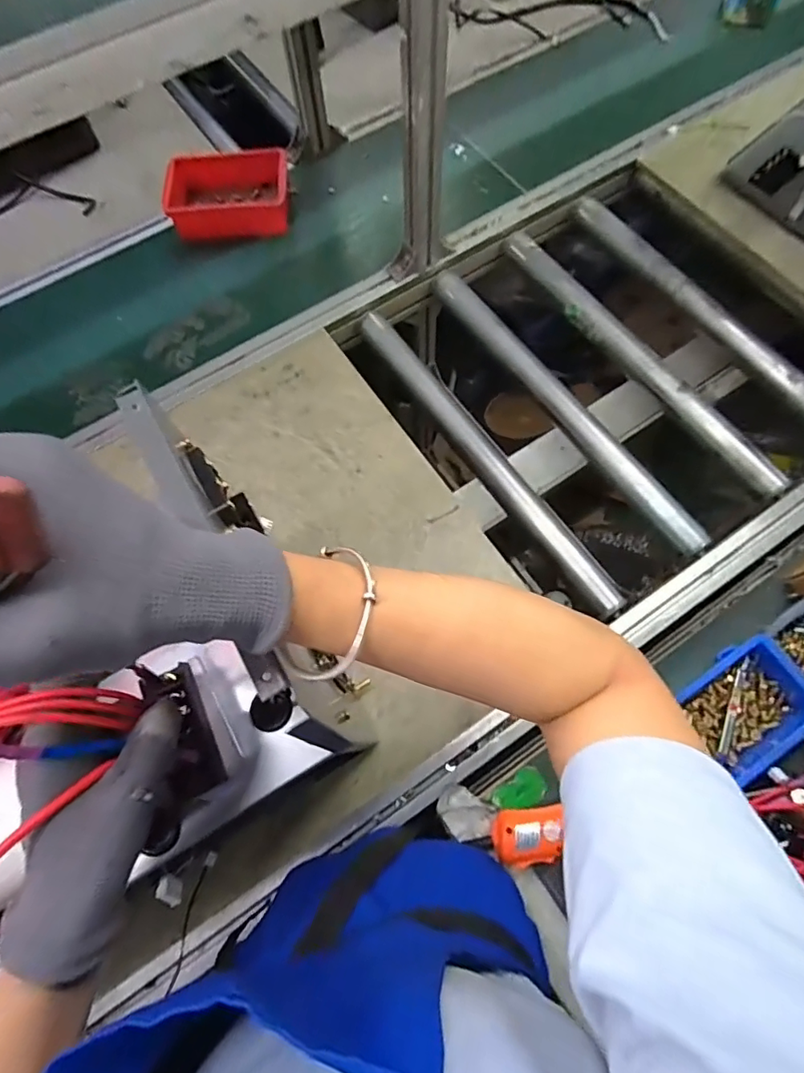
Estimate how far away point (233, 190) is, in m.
0.85
